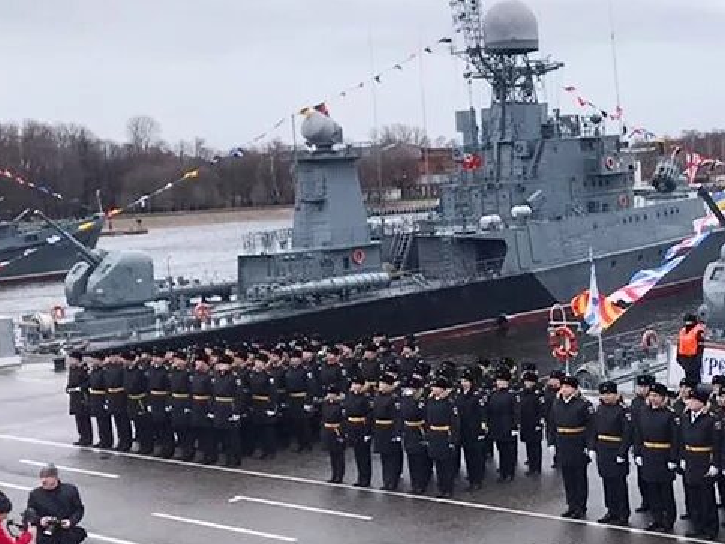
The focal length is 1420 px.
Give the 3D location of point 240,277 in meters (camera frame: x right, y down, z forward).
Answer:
(-3.24, 0.18, 39.08)

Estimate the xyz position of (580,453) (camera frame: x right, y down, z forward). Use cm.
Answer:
(238, 199, 1539)

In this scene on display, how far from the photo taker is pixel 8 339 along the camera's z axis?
33.2m

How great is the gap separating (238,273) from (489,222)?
24.8ft

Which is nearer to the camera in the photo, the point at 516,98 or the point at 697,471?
the point at 697,471

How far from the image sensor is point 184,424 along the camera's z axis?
67.0 feet

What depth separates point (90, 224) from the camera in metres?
56.9

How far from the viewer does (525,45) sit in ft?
144

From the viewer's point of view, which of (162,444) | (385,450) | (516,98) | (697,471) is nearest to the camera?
(697,471)

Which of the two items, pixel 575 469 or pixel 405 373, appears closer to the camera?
pixel 575 469

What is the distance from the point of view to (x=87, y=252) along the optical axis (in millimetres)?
36190

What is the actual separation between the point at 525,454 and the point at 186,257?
199ft

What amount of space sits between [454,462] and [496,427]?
71cm

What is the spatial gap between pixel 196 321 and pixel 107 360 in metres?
12.2

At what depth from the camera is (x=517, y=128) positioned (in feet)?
144

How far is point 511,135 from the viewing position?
4383 centimetres

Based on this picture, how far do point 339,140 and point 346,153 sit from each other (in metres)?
0.63

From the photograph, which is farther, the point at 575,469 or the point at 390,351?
the point at 390,351

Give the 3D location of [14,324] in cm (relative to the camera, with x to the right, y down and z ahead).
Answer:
(-819, 128, 3511)

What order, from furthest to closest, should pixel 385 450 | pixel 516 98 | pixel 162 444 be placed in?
pixel 516 98 → pixel 162 444 → pixel 385 450

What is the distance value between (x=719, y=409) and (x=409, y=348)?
8255 mm

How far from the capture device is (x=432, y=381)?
17.8 metres

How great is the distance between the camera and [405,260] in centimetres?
4329
